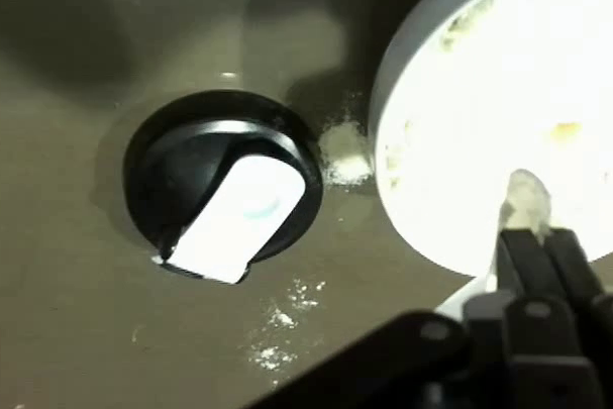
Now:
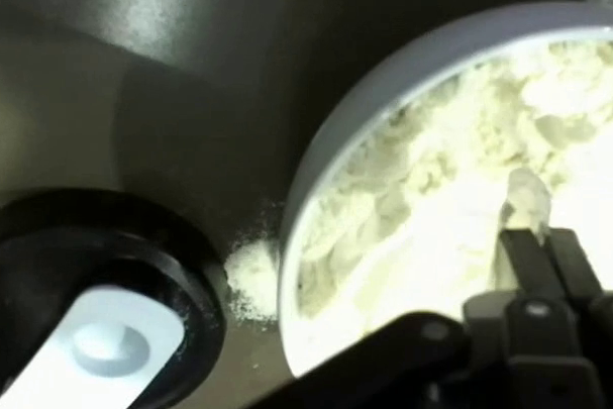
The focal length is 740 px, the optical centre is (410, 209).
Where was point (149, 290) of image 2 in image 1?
[281, 157]
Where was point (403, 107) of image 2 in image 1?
[451, 22]
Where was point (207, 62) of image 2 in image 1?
out of view
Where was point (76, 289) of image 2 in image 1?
[229, 159]
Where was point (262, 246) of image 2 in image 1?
[346, 127]
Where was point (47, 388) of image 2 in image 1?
[213, 230]
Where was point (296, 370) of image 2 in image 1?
[387, 206]
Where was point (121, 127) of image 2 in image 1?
[245, 43]
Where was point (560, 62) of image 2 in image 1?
out of view
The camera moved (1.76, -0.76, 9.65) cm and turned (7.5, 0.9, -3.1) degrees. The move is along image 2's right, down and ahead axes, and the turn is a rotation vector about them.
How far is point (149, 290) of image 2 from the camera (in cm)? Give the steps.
In image 1: (281, 157)
Lens distortion: small
Without the rotation = (281, 157) rotated by (-7.5, -0.9, 3.1) degrees = (270, 247)
Parallax in x = 270 - 149 = 121 px
Pixels from centre = 270 - 410 = -140 px
Depth = (focal length · move right - pixels from centre · move ahead) / parallax = (740 · 1.76 - (-140) · 9.65) / 121 = (1302.4 - (-1351)) / 121 = 2653.4 / 121 = 21.9 cm
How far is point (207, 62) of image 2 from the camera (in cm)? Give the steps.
In image 1: out of view, so can't triangulate
Estimated depth ≈ 23.5 cm
